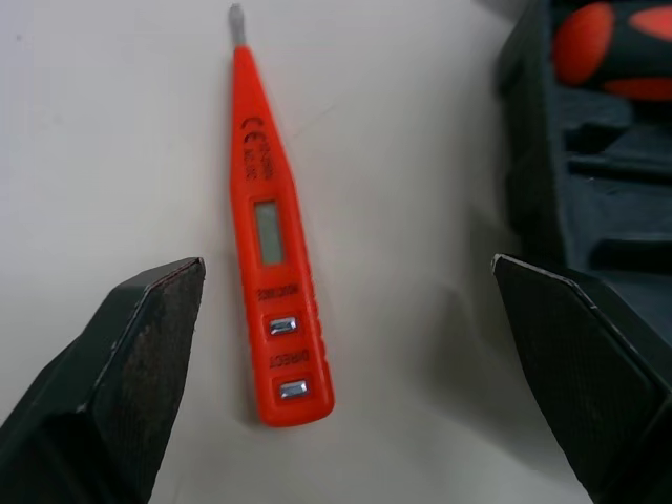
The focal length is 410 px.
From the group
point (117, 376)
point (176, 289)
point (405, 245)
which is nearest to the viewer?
point (117, 376)

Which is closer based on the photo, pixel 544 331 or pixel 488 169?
pixel 544 331

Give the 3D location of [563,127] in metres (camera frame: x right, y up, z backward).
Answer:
(0.059, 0.032, -0.107)

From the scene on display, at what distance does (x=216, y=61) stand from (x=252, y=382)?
0.094 meters

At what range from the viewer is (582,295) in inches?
2.68

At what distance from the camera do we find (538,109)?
0.345 ft

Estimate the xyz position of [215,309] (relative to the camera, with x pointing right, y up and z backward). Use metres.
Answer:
(-0.030, -0.015, -0.104)

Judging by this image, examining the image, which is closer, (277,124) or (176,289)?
(176,289)

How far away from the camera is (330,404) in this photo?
98 millimetres

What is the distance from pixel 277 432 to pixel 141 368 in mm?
44

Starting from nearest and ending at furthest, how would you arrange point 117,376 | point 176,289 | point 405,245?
point 117,376 → point 176,289 → point 405,245

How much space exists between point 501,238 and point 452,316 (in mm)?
26

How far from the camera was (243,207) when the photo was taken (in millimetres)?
108

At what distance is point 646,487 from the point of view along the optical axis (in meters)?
0.057

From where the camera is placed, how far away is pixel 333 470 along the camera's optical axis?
96 millimetres

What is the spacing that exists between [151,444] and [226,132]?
0.270ft

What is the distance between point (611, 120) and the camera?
0.364ft

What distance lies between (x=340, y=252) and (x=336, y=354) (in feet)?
0.086

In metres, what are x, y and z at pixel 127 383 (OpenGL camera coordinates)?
(-0.031, -0.020, -0.061)

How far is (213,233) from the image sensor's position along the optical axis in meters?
0.109

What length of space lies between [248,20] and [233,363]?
10.5 centimetres

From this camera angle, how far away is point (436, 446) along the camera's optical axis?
0.323 feet
